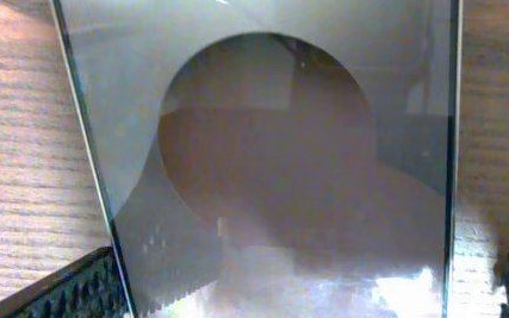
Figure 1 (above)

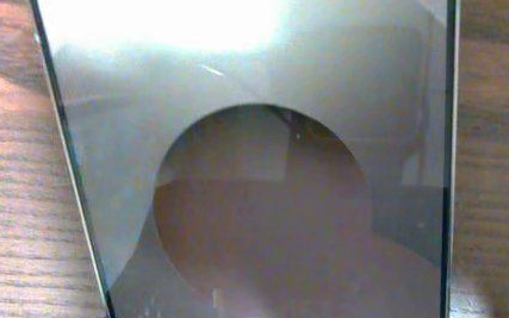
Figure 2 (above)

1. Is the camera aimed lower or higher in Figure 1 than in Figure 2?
lower
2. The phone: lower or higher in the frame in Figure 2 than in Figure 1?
lower
